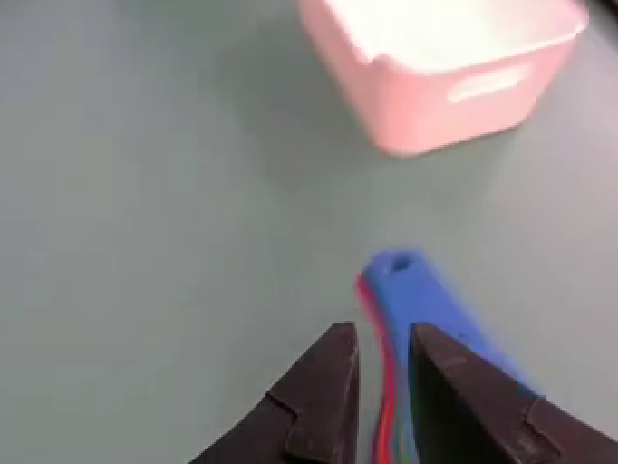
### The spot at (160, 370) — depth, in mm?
313 mm

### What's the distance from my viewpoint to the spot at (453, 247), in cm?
36.1 cm

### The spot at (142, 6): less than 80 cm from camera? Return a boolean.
True

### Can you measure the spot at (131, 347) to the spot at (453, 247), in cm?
19.4 cm

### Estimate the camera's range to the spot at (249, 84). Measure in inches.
17.3 in

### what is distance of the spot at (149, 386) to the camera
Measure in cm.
30.7 cm

